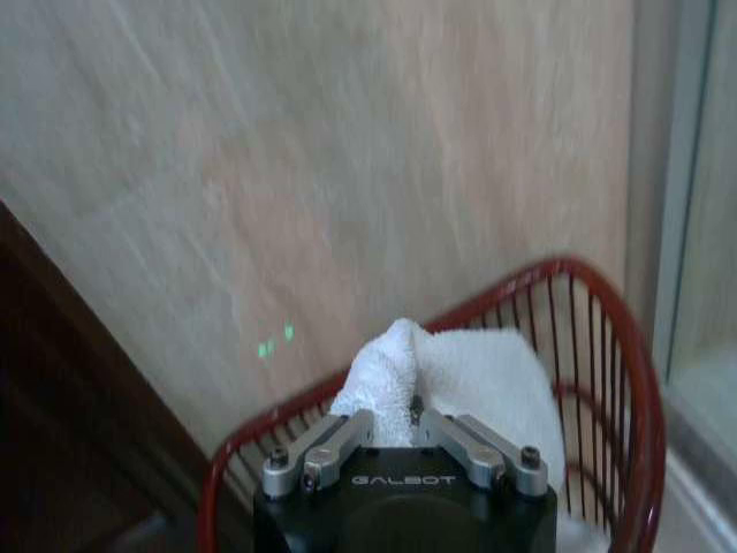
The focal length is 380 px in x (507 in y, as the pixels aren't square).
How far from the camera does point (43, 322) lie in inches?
11.74

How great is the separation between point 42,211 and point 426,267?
31.7cm

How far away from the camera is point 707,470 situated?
0.432 meters

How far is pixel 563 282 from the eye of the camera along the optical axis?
365mm

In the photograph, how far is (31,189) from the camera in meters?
0.278

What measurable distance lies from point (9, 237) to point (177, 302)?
11.8 centimetres

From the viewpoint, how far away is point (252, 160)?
297mm

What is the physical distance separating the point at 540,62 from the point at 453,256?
0.467ft

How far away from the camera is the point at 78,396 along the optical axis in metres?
0.330

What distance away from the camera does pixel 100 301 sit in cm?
32.0

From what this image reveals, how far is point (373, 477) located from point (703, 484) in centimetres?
50.1

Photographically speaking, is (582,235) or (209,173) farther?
(582,235)

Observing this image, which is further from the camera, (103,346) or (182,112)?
(103,346)

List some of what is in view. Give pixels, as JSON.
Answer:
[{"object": "towel", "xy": [461, 375]}]

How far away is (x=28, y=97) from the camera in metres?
0.255

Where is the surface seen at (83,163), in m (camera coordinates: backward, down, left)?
(-0.276, -0.067, 0.215)

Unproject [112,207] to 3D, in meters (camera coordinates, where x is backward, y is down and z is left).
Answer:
(-0.292, -0.044, 0.204)
